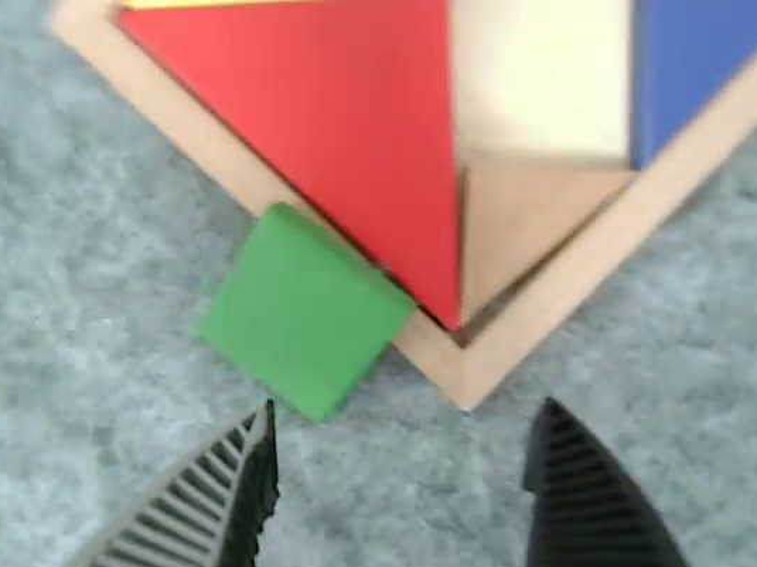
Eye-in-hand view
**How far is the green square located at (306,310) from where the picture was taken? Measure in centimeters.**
It's 12.9 centimeters away.

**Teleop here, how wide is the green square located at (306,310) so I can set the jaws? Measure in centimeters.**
About 3.4 centimeters.

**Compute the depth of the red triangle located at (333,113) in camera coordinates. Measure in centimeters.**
Roughly 12.5 centimeters from the viewpoint.

